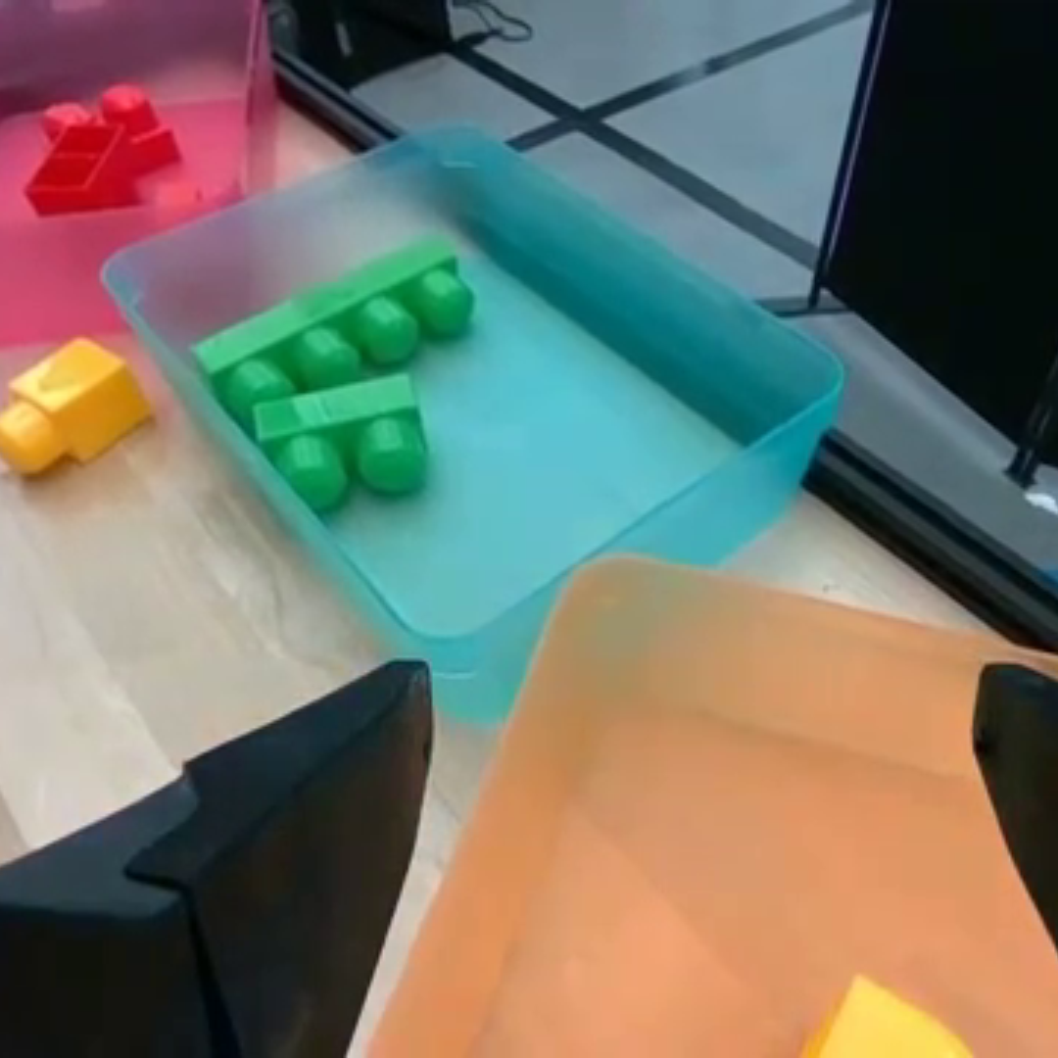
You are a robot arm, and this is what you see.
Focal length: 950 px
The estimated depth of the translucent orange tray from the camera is 0.298 m.
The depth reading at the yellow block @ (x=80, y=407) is 0.392 m.
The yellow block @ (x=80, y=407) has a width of 0.042 m.
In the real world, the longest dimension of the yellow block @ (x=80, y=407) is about 0.060 m.
